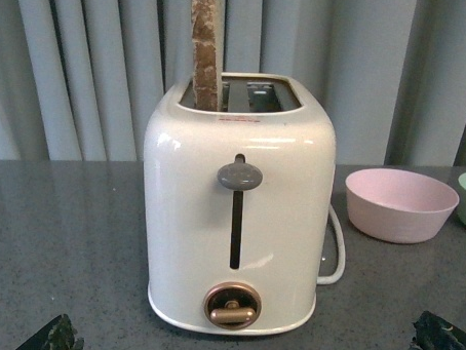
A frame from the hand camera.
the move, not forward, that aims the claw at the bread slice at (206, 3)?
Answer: left by 0.4 cm; up by 6.6 cm
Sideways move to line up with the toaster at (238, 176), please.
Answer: right by 1.1 cm
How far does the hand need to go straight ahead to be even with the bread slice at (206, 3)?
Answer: 24.2 cm
